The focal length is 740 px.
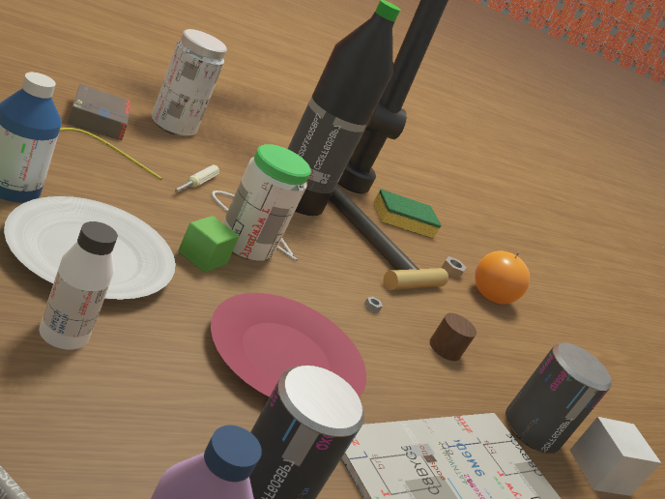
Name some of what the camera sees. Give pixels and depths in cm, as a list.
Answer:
- can [558,397]: 80.6 cm
- cylinder [452,337]: 90.5 cm
- jar [188,83]: 106.2 cm
- hammer [389,249]: 105.9 cm

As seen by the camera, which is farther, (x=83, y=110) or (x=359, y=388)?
(x=83, y=110)

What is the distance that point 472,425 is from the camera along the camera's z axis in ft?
2.66

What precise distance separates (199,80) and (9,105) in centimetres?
35.1

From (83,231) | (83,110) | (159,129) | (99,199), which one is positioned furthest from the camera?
(159,129)

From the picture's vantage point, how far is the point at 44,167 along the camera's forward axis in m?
0.80

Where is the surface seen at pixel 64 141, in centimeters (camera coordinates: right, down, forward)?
(-34.4, -13.8, 95.1)

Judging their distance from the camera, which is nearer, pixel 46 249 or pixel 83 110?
pixel 46 249

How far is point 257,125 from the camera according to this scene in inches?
50.64

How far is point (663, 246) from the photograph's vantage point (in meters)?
1.79

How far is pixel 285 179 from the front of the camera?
33.49 inches

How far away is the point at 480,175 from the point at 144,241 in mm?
964

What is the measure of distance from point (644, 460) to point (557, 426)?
0.10 m

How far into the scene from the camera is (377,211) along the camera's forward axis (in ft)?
3.94

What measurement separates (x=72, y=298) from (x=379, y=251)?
0.53 metres

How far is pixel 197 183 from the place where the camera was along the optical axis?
99.1 centimetres

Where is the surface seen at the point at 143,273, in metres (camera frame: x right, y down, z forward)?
(-0.199, 0.025, 0.781)

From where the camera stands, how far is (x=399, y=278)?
0.99 metres
